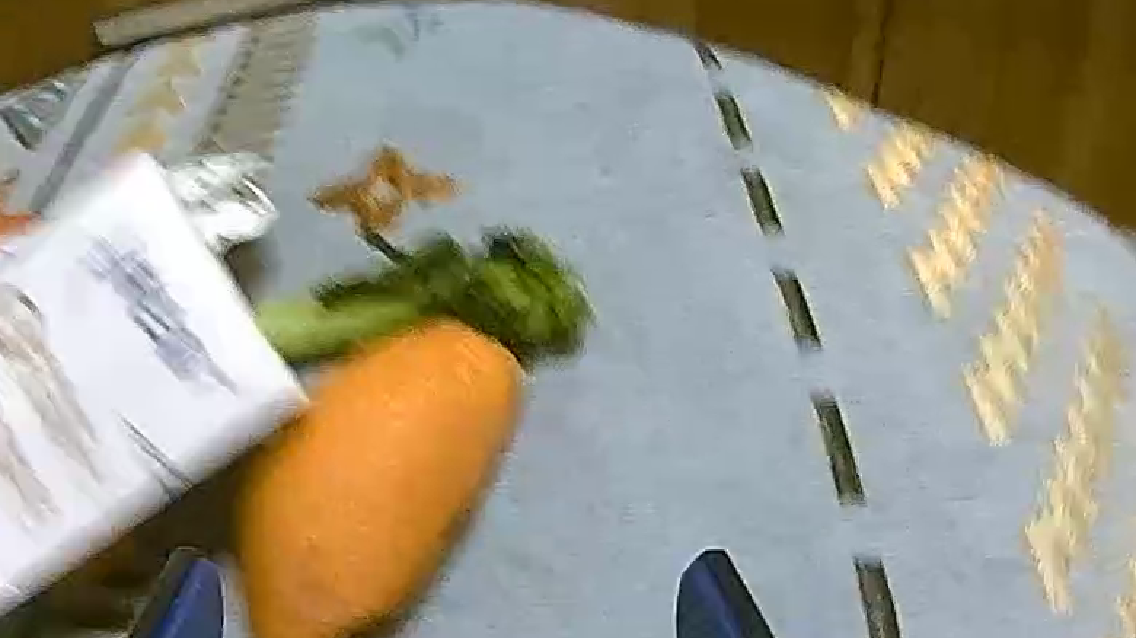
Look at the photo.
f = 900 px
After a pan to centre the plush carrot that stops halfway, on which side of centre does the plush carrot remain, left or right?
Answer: left
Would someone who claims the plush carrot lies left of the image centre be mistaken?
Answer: no
